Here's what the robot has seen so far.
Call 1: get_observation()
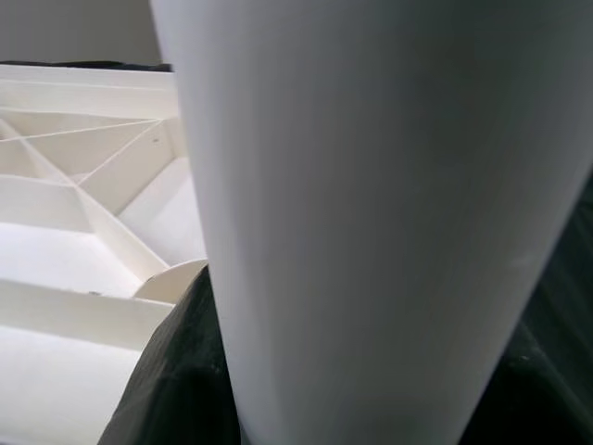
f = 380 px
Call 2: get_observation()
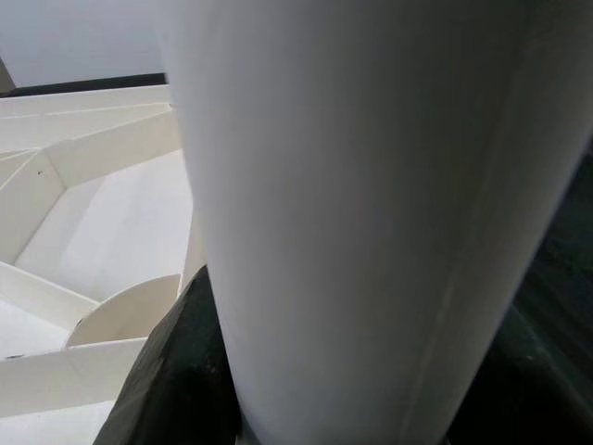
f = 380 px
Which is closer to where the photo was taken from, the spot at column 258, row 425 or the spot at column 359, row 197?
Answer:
The spot at column 359, row 197.
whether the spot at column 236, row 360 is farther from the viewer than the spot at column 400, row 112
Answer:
Yes.
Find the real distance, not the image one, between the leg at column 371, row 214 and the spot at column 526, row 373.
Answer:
1.6 inches.
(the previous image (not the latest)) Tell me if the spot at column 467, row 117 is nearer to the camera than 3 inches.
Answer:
Yes.
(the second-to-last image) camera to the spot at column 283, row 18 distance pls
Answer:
1.5 inches.
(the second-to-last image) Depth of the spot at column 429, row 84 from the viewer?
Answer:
1.5 inches.
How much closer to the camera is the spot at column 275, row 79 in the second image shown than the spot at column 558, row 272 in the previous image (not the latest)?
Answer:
1.1 inches.
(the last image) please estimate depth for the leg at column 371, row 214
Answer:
1.6 inches.
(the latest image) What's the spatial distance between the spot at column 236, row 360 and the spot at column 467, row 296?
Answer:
1.4 inches.
